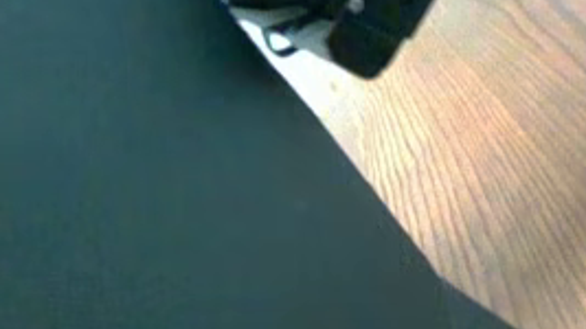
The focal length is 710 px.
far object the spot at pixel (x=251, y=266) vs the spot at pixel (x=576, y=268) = spot at pixel (x=576, y=268)
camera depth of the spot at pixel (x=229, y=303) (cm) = 12
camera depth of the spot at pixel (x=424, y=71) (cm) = 73
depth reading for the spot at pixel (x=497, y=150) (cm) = 50
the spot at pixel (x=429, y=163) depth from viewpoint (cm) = 59
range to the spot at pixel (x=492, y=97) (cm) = 56
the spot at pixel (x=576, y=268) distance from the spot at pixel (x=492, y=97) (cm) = 23
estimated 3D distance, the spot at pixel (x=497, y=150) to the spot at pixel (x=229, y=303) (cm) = 41
